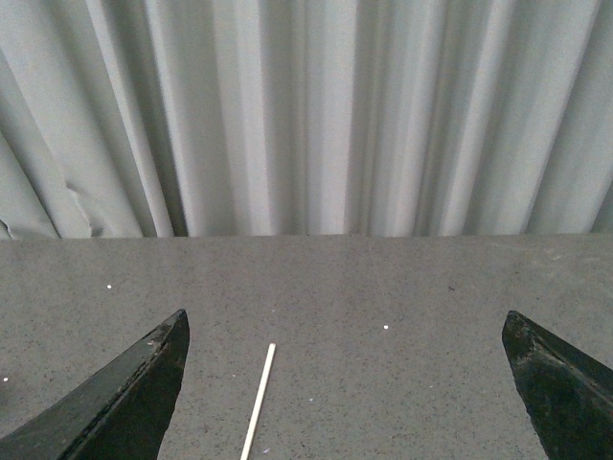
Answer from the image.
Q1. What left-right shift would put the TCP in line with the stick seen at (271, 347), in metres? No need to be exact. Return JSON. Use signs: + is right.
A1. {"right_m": -0.05}

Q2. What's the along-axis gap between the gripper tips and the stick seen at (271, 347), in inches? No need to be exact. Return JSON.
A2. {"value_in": 10}

